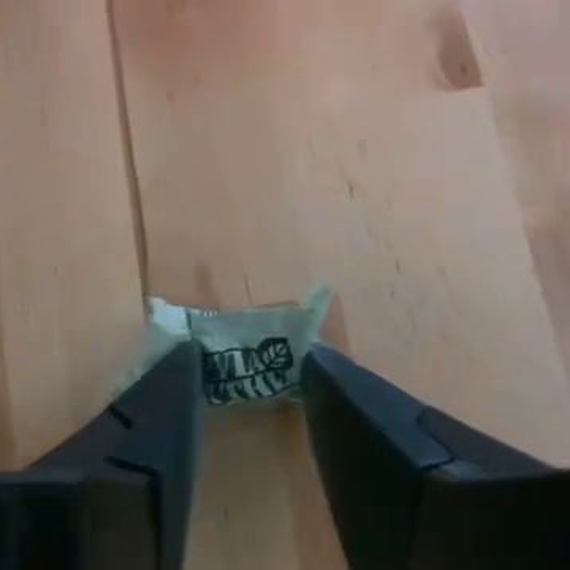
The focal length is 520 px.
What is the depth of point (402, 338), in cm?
10.9
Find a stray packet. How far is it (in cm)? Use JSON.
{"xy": [257, 341], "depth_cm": 10.9}
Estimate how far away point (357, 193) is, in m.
0.116
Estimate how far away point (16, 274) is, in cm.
11.5
